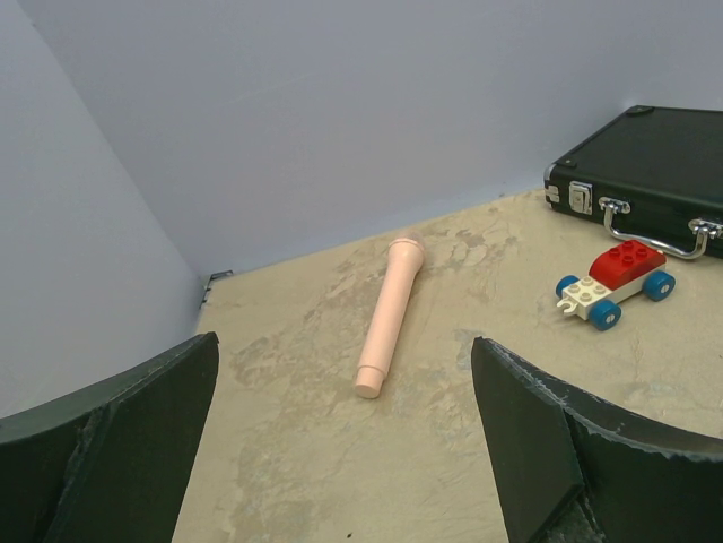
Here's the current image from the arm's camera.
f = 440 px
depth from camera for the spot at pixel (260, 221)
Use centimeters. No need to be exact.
around 69 cm
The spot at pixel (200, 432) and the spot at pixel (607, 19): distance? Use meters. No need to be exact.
around 0.66 m
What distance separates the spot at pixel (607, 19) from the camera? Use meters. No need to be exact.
around 0.55 m
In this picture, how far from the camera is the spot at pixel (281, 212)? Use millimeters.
around 680 mm
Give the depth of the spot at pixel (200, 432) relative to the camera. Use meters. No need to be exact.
around 0.13 m
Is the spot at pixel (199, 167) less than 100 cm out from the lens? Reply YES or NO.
YES
